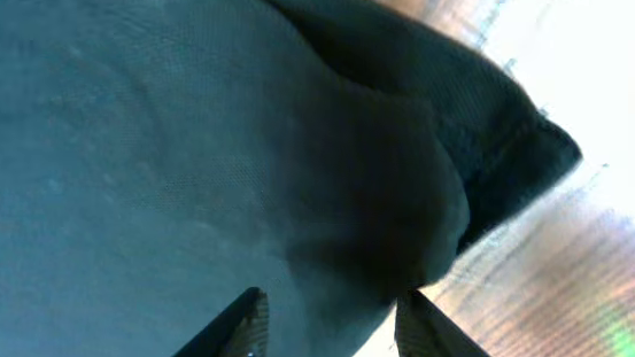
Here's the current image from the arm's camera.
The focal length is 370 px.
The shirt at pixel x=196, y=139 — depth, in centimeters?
about 9.5 cm

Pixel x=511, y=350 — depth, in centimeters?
about 12.5 cm

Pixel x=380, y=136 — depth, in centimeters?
about 8.4 cm

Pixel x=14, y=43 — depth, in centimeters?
about 8.6 cm

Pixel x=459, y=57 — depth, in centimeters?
about 7.1 cm

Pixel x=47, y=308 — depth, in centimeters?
about 15.5 cm

